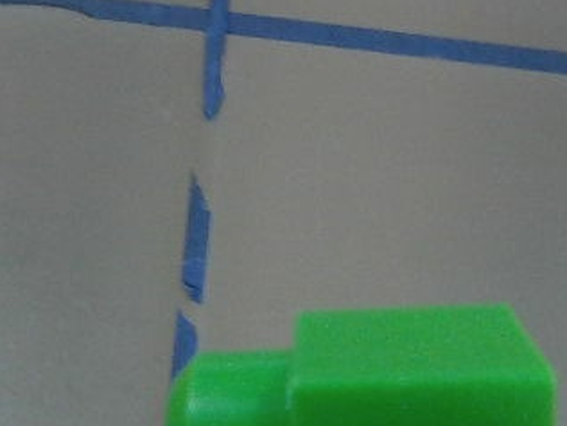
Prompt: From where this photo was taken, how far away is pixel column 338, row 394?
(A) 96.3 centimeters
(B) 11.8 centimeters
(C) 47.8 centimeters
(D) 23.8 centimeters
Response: B

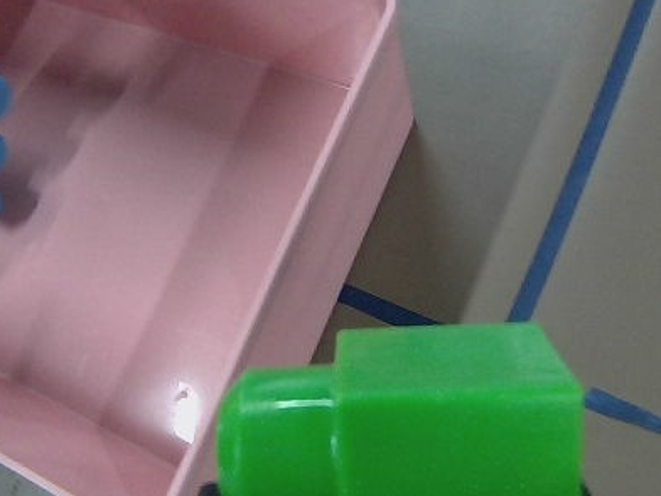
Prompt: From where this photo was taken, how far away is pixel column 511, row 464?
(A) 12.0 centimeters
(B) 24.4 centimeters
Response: A

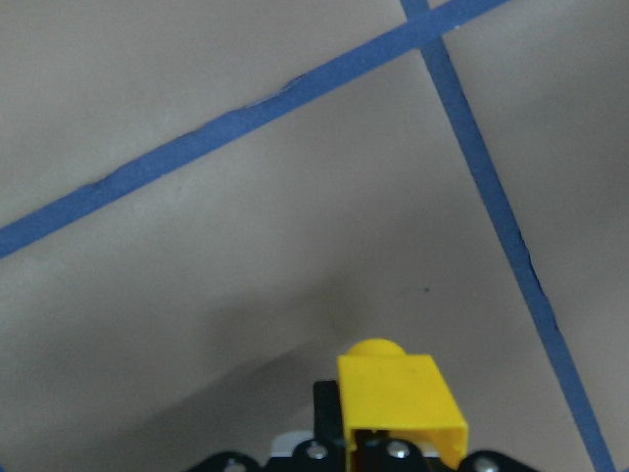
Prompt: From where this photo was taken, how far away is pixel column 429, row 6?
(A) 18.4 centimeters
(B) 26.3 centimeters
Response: A

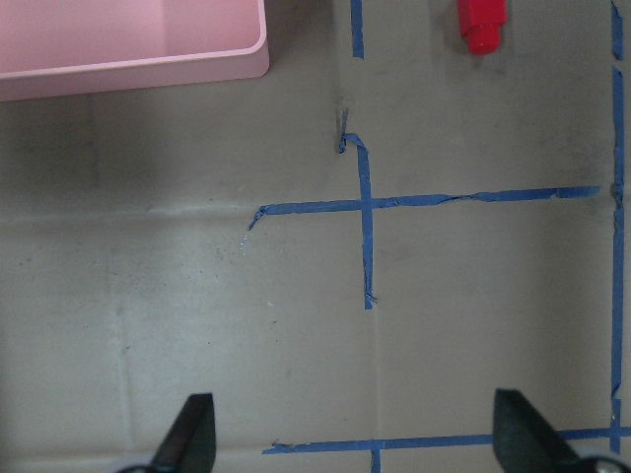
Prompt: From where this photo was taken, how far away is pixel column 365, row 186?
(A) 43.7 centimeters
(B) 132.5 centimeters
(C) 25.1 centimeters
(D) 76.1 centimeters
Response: A

